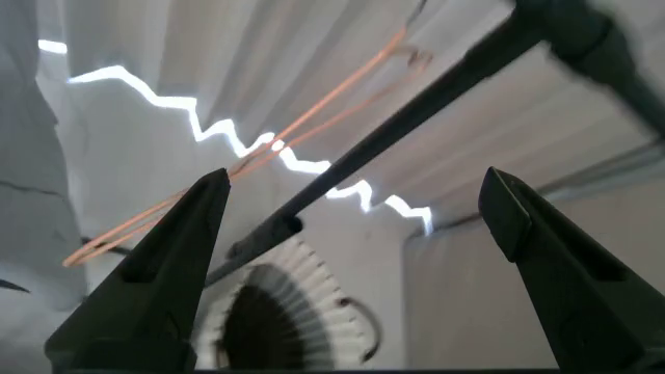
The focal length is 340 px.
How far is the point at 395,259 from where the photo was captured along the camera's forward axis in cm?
160.2

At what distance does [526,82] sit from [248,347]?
1089 millimetres

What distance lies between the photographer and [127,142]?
112.1cm

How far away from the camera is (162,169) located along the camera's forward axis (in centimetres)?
115.8

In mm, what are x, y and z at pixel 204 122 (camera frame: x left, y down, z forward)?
(487, -253, 1277)

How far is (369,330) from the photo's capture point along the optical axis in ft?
4.47

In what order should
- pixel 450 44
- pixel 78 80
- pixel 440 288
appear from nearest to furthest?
pixel 450 44 → pixel 78 80 → pixel 440 288

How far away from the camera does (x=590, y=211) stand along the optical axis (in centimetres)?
110.9

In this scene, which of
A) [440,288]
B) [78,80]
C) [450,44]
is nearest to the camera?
[450,44]

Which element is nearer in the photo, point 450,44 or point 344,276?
point 450,44

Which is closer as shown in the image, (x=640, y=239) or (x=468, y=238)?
(x=640, y=239)

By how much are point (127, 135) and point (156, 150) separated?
0.331ft

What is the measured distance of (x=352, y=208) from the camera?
157.4 cm

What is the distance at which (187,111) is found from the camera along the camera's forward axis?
126.8cm

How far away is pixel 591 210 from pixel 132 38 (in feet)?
5.12

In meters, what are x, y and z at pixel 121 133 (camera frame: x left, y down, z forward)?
(0.713, -0.185, 1.121)

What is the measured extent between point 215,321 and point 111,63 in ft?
3.02

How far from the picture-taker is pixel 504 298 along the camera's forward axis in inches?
47.38

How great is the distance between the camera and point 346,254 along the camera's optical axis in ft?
4.79

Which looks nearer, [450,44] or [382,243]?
[450,44]

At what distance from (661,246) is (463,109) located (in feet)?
2.21

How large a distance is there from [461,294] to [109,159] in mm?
1364

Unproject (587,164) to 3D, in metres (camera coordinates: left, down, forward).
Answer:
(-0.891, -0.081, 1.146)
